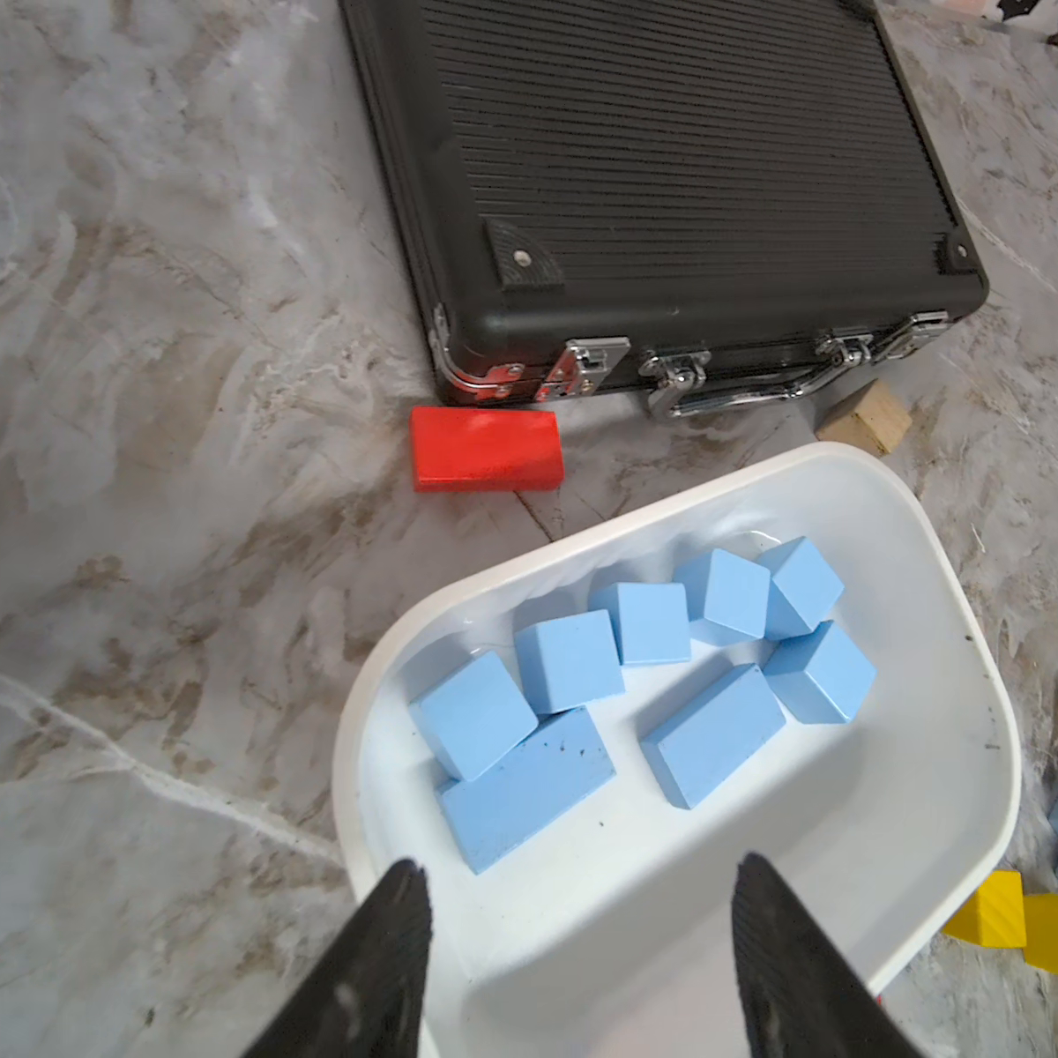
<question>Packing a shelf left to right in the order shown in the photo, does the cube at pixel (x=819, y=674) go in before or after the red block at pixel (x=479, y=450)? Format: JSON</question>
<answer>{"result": "after"}</answer>
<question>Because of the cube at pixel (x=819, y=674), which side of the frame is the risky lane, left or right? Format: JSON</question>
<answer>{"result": "right"}</answer>
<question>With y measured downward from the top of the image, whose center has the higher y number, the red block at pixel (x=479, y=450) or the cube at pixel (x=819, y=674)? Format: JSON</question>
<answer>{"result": "the cube"}</answer>
